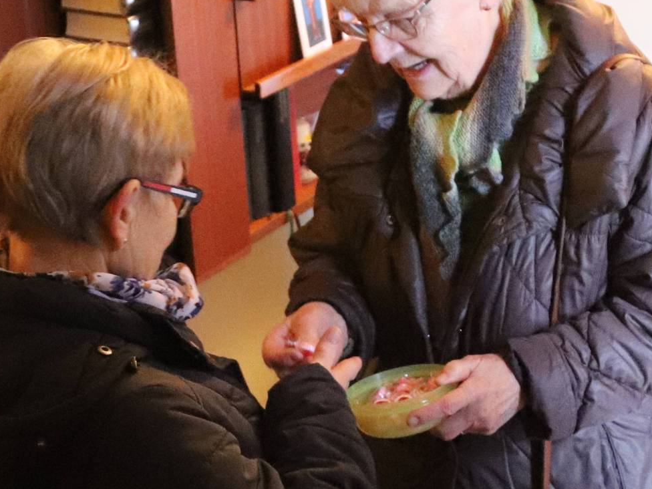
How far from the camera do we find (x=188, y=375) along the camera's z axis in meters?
1.20

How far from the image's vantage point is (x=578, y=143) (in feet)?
4.94

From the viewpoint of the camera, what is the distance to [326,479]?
1.24 meters

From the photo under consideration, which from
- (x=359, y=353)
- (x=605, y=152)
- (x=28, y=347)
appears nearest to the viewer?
(x=28, y=347)

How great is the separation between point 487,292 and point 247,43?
908 millimetres

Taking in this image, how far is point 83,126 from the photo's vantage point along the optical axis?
114 centimetres

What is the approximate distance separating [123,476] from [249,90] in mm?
1297

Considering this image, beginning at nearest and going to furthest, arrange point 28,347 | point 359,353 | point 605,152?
point 28,347, point 605,152, point 359,353

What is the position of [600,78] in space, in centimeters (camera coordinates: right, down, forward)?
(36, -22, 150)

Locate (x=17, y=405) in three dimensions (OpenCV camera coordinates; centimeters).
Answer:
(-31, 16, 113)

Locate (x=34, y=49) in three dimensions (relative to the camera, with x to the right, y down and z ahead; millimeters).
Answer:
(-310, -208, 1193)

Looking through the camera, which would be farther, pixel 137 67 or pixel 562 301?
pixel 562 301

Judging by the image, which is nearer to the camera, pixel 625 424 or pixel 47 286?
pixel 47 286

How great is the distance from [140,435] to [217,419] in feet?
0.34

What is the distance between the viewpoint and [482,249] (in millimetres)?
1562

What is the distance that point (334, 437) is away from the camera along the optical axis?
1279 millimetres

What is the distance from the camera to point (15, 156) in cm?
115

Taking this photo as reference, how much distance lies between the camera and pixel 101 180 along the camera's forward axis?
3.81 ft

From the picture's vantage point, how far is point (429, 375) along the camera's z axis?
1620 millimetres

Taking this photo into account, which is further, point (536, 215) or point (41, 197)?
point (536, 215)

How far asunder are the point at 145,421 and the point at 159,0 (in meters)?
1.17

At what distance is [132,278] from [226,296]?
1.35 meters

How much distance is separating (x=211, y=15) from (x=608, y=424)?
105 centimetres
